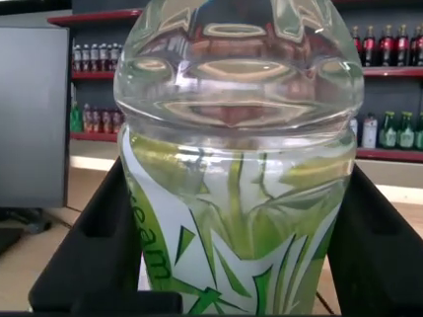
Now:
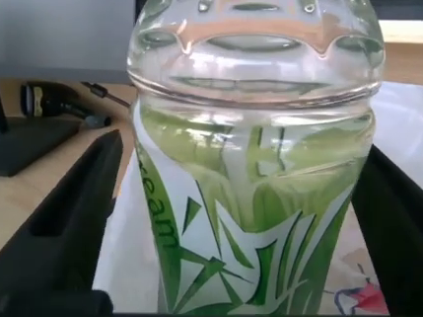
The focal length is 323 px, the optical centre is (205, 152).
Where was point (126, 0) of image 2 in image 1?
[56, 146]
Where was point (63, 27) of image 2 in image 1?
[7, 165]
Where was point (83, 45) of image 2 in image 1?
[22, 179]
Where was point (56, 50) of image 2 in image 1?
[0, 183]
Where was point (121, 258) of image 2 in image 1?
out of view
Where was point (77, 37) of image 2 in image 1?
[18, 172]
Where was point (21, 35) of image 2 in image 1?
out of view
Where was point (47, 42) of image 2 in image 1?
out of view
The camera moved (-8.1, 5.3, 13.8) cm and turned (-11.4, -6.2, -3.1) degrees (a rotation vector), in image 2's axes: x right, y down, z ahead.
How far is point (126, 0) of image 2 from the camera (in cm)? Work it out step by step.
Match in image 1: (56, 146)
Lens distortion: small
With the camera's turn undone = (56, 146) rotated by (11.4, 6.2, 3.1) degrees = (96, 75)
Disparity in y = 75 - 0 = 75 px
Pixels from centre = 75 - 152 = -77 px
Depth = (focal length * move down - pixels from centre * move ahead) / disparity = (323 * 5.3 - (-77) * 13.8) / 75 = (1711.9 - (-1062.6)) / 75 = 2774.5 / 75 = 37.0 cm
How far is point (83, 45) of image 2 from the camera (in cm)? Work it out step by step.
Match in image 1: (22, 179)
Lens distortion: small
With the camera's turn undone = (22, 179) rotated by (11.4, 6.2, 3.1) degrees = (65, 106)
Disparity in y = 106 - 45 = 61 px
Pixels from centre = 106 - 152 = -46 px
Depth = (focal length * move down - pixels from centre * move ahead) / disparity = (323 * 5.3 - (-46) * 13.8) / 61 = (1711.9 - (-634.8)) / 61 = 2346.7 / 61 = 38.5 cm
